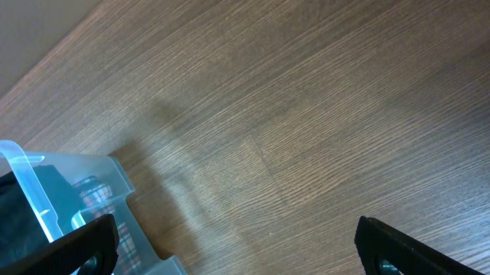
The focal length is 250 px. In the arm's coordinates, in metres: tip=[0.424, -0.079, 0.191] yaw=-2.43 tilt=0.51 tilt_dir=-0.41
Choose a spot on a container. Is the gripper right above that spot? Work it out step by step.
Container: at (46, 190)
Where the gripper would land: (284, 170)
Offset right in the picture ≈ -0.203 m
Offset up in the picture ≈ -0.012 m
Picture right, in the arm's axes = (cos(yaw), sin(yaw)) = (cos(-2.43), sin(-2.43)) = (-0.757, -0.653)
Picture up, in the arm's axes = (-sin(yaw), cos(yaw)) = (0.653, -0.757)
Move = offset right · picture right + offset up · picture up = -0.203 · (-0.757, -0.653) + (-0.012) · (0.653, -0.757) = (0.146, 0.142) m
Goal = tip + move = (0.424, -0.079) + (0.146, 0.142) = (0.570, 0.063) m
Distance to move = √(0.146² + 0.142²) = 0.204 m
Lined up (within 0.02 m)? 0.204 ≥ 0.02, so no
